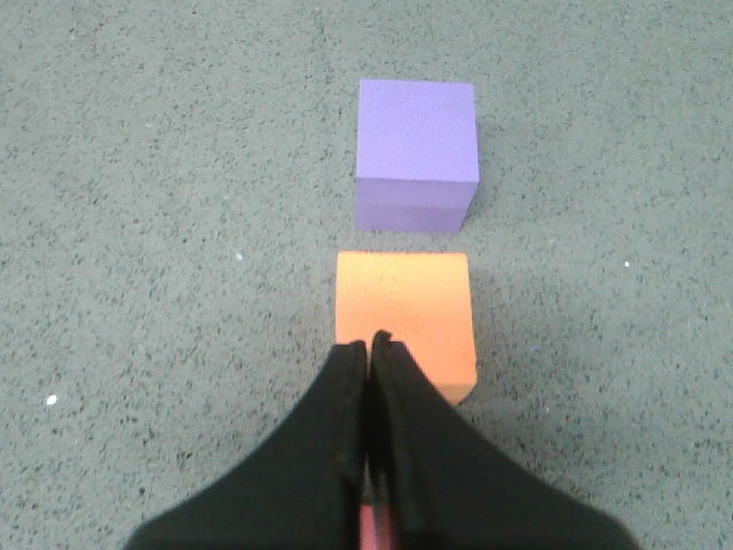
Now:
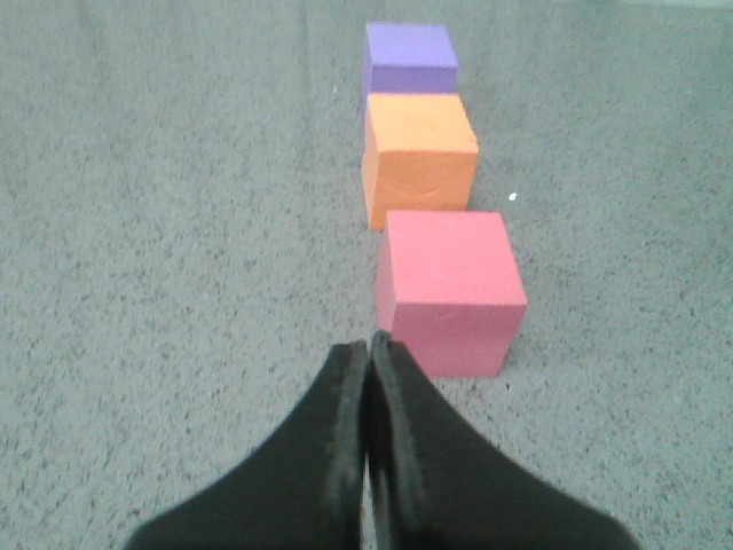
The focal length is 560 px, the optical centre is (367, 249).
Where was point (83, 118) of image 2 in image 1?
[1, 183]
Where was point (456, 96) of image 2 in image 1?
[465, 256]
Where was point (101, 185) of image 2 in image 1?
[17, 308]
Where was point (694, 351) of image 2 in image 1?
out of view
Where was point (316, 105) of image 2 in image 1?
[298, 162]
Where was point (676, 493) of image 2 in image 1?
out of view
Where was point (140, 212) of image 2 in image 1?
[60, 361]
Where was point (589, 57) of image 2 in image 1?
[694, 64]
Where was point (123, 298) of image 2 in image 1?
[33, 510]
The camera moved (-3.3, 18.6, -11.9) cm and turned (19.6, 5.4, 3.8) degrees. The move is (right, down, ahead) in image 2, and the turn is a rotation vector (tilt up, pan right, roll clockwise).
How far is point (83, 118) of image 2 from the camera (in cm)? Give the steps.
In image 1: (1, 183)
Lens distortion: small
Corrected for the turn = (1, 183) rotated by (-19.6, -5.4, -3.8) degrees = (-89, 409)
Disparity in y = 409 − 118 = 291 px
Pixels from centre = 409 − 249 = 160 px
Depth = (focal length × move down − pixels from centre × move ahead) ÷ disparity = (560 × 18.6 − 160 × (-11.9)) ÷ 291 = (10416 − (-1904)) ÷ 291 = 12320 ÷ 291 = 42.3 cm
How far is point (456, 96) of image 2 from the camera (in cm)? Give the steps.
In image 1: (465, 256)
Lens distortion: small
Corrected for the turn = (465, 256) rotated by (-19.6, -5.4, -3.8) degrees = (422, 450)
Disparity in y = 450 − 96 = 354 px
Pixels from centre = 450 − 249 = 201 px
Depth = (focal length × move down − pixels from centre × move ahead) ÷ disparity = (560 × 18.6 − 201 × (-11.9)) ÷ 354 = (10416 − (-2391.9)) ÷ 354 = 12807.9 ÷ 354 = 36.2 cm
